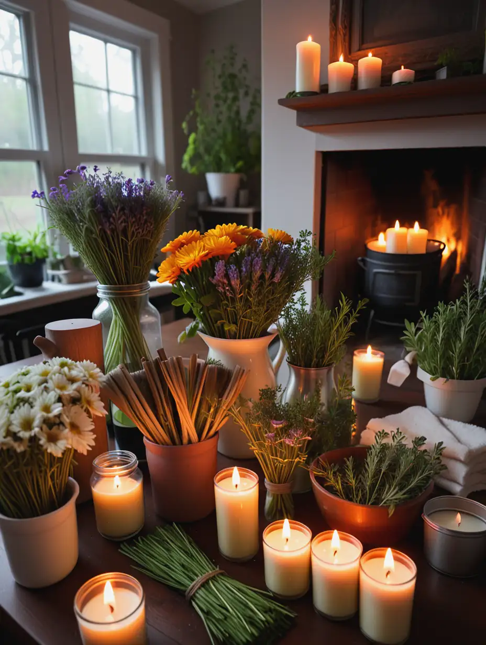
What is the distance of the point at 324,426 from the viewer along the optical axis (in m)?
0.77

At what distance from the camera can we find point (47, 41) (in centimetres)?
251

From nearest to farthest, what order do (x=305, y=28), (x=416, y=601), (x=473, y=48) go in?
(x=416, y=601) → (x=473, y=48) → (x=305, y=28)

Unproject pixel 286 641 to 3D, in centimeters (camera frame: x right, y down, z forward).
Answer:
(5, 35, 55)

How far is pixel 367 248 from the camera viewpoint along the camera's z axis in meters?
2.22

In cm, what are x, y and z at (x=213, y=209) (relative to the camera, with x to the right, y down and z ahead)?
(-19, -74, 321)

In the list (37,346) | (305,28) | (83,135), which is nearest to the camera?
(37,346)

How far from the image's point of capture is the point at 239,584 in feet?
1.97

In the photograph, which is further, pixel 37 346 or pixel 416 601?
pixel 37 346

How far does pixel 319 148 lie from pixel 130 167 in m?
1.53

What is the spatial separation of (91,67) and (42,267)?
4.06 ft

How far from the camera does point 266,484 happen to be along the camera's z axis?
70 centimetres

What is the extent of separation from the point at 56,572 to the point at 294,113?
2.04m

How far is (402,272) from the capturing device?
2.06 m

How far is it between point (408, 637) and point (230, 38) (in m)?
3.44

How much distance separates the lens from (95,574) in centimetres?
65

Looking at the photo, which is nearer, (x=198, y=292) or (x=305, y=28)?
(x=198, y=292)

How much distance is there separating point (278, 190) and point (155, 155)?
52.9 inches

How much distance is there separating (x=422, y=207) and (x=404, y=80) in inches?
33.6

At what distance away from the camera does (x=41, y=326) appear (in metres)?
1.88

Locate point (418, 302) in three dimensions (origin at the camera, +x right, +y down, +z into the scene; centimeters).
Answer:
(74, -8, 209)

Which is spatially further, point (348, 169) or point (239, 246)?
point (348, 169)

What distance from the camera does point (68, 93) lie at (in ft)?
8.68
